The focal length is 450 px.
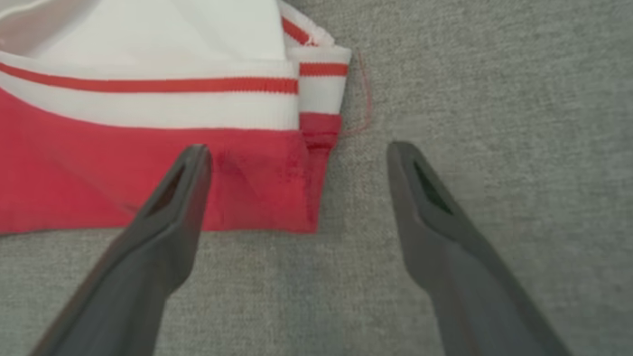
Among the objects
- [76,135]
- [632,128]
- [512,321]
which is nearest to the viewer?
[512,321]

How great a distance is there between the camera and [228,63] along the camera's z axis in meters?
0.106

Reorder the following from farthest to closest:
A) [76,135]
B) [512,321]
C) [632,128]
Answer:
[76,135] → [632,128] → [512,321]

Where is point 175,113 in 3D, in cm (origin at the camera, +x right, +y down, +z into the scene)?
(-3.6, -1.7, 11.2)

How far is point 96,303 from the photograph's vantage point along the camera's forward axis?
64mm

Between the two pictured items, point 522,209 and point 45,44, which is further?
point 45,44

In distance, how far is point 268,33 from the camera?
0.359 feet

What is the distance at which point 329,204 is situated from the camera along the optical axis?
0.122 meters

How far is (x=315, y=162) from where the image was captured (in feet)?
0.396

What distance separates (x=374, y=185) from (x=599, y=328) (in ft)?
0.182

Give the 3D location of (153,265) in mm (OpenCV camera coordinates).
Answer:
(-26, 14, 72)

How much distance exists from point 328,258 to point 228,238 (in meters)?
0.031

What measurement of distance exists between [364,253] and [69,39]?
112mm

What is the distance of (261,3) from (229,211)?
0.185 ft

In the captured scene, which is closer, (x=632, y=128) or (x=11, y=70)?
(x=632, y=128)

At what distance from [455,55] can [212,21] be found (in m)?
0.065

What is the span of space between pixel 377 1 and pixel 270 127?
5.4 cm

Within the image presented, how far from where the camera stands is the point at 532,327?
0.070 metres

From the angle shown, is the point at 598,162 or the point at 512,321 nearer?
the point at 512,321

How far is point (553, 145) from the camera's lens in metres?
0.106

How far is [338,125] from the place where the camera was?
120 mm

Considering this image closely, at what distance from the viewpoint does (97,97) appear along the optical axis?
12.1cm

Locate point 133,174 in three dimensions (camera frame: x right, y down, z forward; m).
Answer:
(-0.051, -0.001, 0.122)
